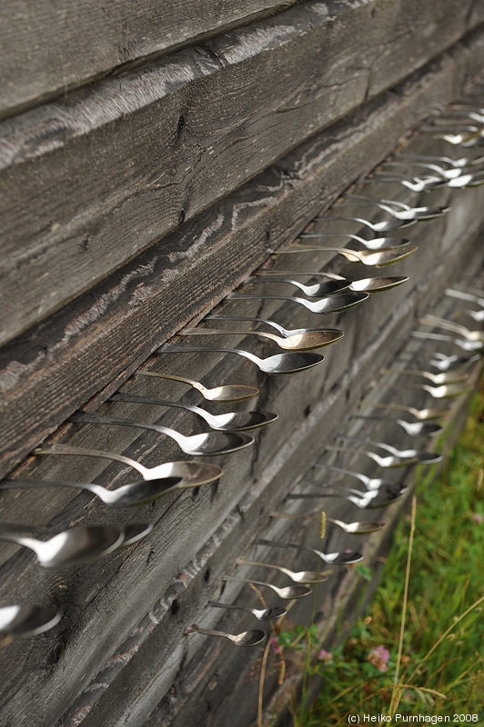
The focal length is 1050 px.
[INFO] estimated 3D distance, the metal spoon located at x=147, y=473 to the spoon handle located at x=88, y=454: 5 centimetres
